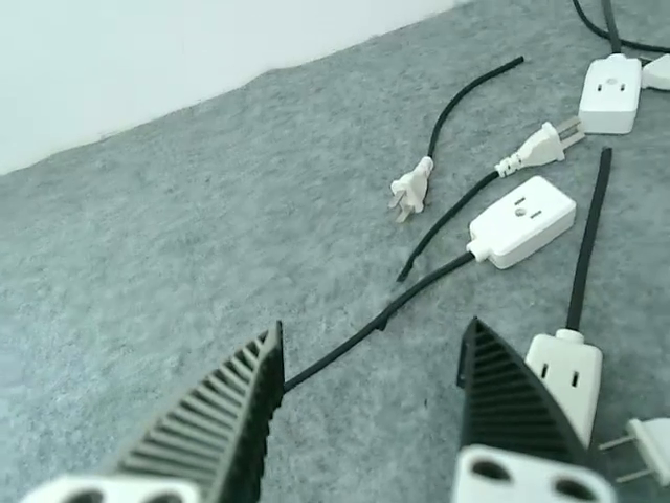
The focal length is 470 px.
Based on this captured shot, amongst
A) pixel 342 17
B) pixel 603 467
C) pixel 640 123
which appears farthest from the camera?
pixel 342 17

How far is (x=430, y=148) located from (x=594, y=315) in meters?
0.15

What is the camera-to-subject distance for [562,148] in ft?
0.94

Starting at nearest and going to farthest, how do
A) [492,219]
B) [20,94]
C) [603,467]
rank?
1. [603,467]
2. [492,219]
3. [20,94]

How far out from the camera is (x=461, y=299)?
257mm

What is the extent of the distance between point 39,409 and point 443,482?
265 millimetres

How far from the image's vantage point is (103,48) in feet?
1.43

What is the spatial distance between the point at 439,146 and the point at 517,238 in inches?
4.33

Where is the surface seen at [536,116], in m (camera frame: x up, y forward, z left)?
(0.091, 0.316, -0.135)

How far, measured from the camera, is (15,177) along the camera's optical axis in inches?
20.47

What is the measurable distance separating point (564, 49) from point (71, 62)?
0.43m

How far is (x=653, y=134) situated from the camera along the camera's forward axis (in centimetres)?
27.7

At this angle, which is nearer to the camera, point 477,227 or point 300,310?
point 477,227

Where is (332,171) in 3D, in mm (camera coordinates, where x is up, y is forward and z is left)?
(61, 352, 1)

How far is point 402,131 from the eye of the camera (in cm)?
35.1

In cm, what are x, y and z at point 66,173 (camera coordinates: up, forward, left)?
(8.2, 48.6, 27.3)

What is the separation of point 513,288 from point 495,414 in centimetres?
17.4

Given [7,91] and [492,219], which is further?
[7,91]

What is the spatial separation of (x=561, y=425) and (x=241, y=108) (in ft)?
1.37

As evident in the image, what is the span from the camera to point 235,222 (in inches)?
14.00

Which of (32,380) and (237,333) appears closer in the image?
(237,333)

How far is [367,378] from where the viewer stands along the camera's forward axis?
24.9cm

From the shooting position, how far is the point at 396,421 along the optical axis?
0.23m
